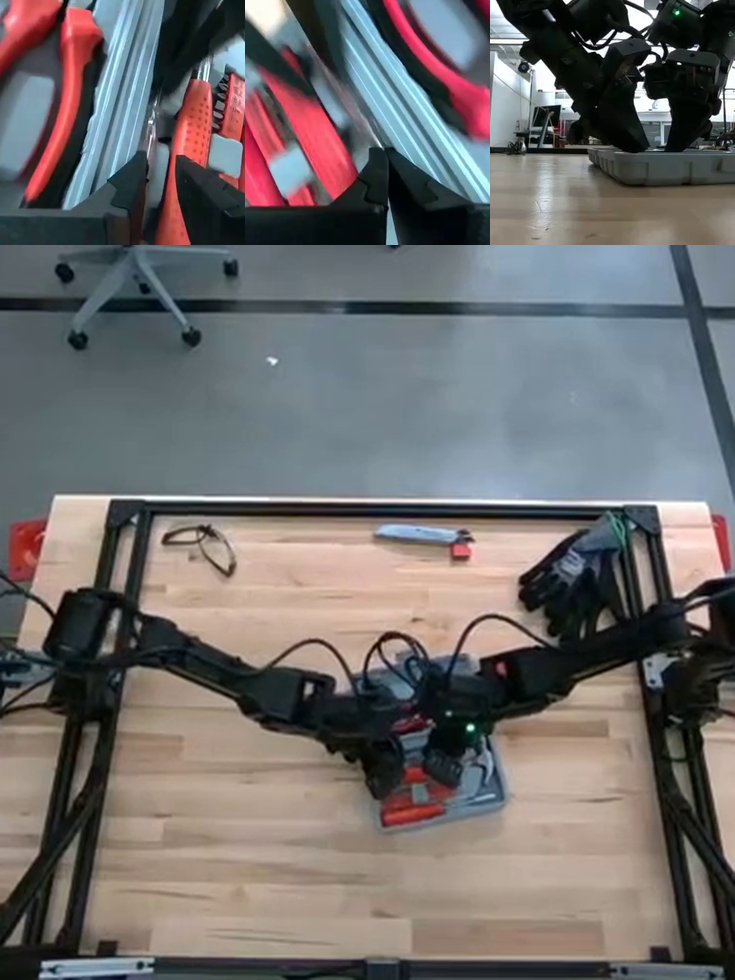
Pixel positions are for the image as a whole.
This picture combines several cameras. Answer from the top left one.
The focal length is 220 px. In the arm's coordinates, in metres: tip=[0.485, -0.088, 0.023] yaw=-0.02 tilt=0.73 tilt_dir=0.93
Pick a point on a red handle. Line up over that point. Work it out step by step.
Red handle: pixel (192, 136)
Spot straight below the gripper: (155, 163)
Gap right in the picture: about 0.021 m
Gap up in the picture: about 0.014 m
Picture right, in the arm's axes = (cos(yaw), sin(yaw)) = (cos(-0.02), sin(-0.02)) = (1.000, -0.020)
Picture up, in the arm's axes = (-sin(yaw), cos(yaw)) = (0.020, 1.000)
Move = gap right * picture right + gap up * picture up = 0.021 * (1.000, -0.020) + 0.014 * (0.020, 1.000) = (0.021, 0.014) m
Target = tip + move = (0.485, -0.088) + (0.021, 0.014) = (0.506, -0.074) m
Length of the move = sqrt(0.021^2 + 0.014^2) = 0.025 m
Lined up before the move (within 0.02 m)? 0.025 >= 0.02, so no
